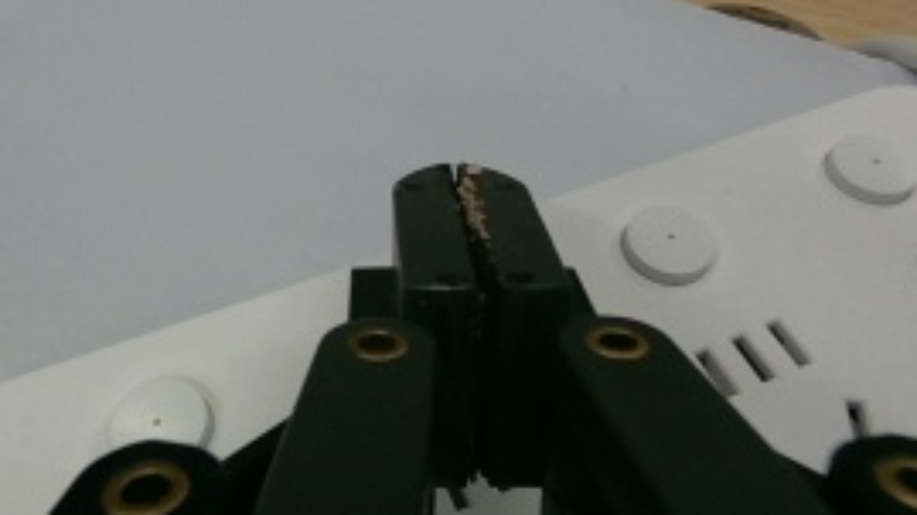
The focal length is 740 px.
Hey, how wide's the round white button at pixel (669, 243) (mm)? 14 mm
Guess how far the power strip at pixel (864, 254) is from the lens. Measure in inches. 4.7 in
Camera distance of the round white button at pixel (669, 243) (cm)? 12.0 cm
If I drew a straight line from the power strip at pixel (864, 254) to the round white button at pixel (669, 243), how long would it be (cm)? 3.1 cm
